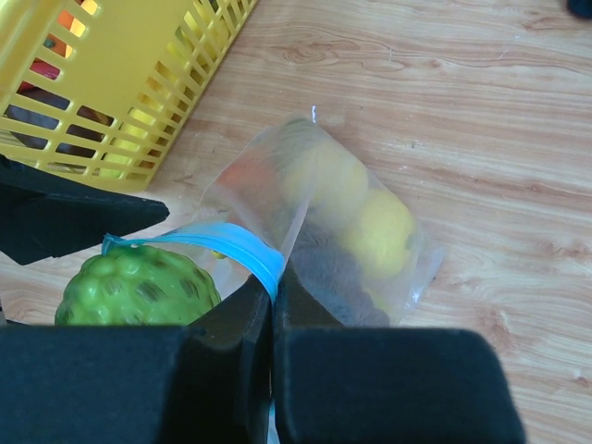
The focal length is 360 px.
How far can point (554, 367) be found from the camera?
13.32 inches

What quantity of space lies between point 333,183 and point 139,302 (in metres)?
0.248

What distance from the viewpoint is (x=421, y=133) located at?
37.1 centimetres

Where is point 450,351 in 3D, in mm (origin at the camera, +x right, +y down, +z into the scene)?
(14, 12, 32)

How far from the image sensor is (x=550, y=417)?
0.336 meters

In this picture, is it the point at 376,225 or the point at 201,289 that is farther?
the point at 376,225

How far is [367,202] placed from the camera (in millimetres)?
361

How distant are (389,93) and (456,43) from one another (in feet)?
0.279

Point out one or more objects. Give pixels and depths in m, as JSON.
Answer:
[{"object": "yellow basket", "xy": [120, 111], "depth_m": 0.289}, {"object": "wooden counter", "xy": [481, 120], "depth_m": 0.363}, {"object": "blue zipper", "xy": [236, 242], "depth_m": 0.129}]

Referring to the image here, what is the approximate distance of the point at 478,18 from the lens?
370 mm

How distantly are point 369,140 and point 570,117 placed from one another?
0.195 metres

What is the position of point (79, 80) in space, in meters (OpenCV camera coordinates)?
(-0.141, -0.092, 0.235)

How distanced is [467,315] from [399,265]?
3.35 inches

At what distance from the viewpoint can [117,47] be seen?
249 millimetres

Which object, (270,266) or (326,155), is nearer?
(270,266)

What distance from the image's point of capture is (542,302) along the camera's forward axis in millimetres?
343

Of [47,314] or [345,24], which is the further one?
[47,314]

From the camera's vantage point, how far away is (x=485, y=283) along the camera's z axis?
0.352 meters
